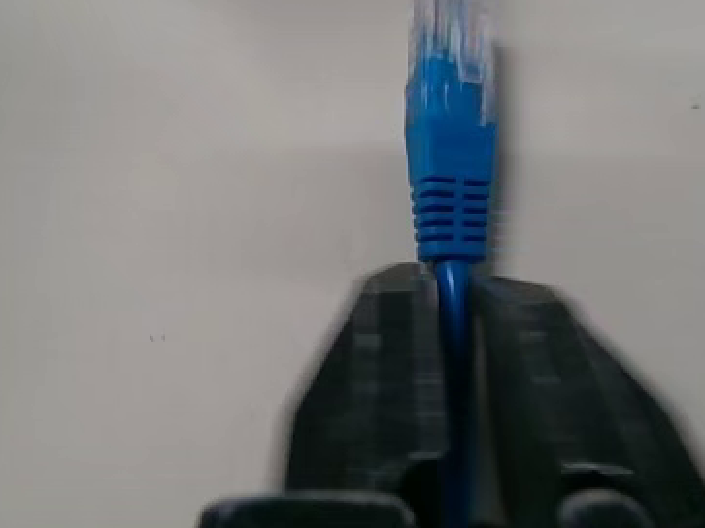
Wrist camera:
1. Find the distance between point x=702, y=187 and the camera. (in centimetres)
10.4 centimetres.
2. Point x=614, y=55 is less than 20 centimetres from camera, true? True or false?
True.
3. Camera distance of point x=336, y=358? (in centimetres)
8.5 centimetres.
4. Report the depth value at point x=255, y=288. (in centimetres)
10.1 centimetres.
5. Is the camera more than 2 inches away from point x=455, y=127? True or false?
True.
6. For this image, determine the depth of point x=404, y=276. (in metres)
0.103 metres.
